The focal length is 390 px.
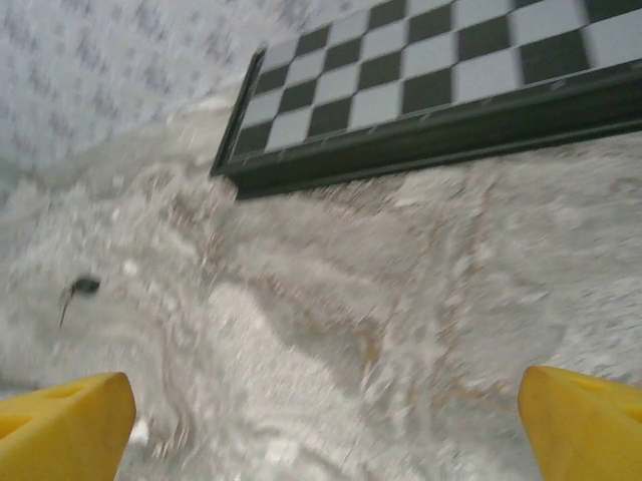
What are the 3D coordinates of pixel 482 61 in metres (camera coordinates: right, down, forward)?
(0.111, -0.125, 0.271)

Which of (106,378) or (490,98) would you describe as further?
(490,98)

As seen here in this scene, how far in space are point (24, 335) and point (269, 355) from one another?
0.36 m

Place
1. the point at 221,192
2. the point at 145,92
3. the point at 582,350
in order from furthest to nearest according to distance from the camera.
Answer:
the point at 145,92 → the point at 221,192 → the point at 582,350

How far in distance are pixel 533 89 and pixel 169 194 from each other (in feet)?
1.25

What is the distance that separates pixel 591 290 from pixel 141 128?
0.60 metres

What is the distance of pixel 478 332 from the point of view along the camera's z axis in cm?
22.5

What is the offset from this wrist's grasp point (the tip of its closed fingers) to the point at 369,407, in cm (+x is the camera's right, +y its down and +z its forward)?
(2.7, 6.4, 14.0)

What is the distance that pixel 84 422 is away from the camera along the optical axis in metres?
0.08

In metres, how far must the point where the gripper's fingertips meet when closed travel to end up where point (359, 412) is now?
0.16

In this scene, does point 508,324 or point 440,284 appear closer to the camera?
point 508,324

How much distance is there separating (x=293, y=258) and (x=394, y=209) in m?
0.09

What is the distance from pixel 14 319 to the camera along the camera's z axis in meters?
0.48

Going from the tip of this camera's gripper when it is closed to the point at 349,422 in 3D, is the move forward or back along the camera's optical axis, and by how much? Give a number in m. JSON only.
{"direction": "forward", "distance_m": 0.140}

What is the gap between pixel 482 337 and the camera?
22.3cm

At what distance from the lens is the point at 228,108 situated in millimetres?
493

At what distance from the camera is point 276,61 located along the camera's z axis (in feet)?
1.34

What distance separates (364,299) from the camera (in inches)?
10.62

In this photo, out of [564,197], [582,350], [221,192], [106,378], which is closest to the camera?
[106,378]

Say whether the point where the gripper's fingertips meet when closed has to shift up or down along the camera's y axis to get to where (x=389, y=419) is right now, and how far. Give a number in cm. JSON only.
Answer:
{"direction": "down", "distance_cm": 6.7}

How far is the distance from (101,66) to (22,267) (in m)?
0.30

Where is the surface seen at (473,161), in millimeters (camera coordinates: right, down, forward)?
(110, -57, 283)

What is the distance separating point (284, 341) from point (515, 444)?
0.16m

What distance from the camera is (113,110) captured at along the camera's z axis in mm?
617

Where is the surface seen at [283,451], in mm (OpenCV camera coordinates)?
(-24, 132, 244)

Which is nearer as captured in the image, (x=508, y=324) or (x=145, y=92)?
(x=508, y=324)

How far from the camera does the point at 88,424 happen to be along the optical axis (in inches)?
3.07
